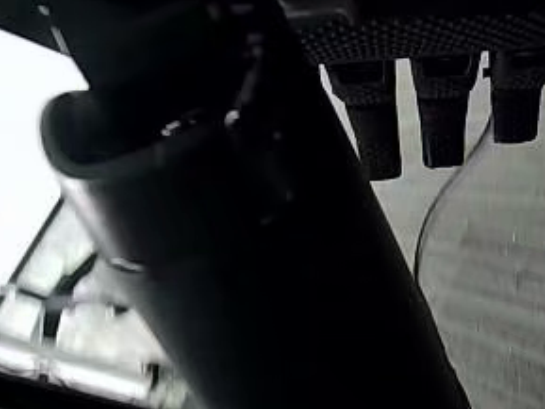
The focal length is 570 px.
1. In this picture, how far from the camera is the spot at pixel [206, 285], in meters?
Somewhere near 0.063 m.
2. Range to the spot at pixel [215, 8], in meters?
Looks like 0.058 m.
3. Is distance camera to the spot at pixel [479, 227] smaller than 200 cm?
yes
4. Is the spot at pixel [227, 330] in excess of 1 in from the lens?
yes
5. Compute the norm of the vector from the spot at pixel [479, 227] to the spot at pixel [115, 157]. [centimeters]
The distance is about 84.3 cm.
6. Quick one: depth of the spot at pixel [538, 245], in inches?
Its depth is about 28.6 in.
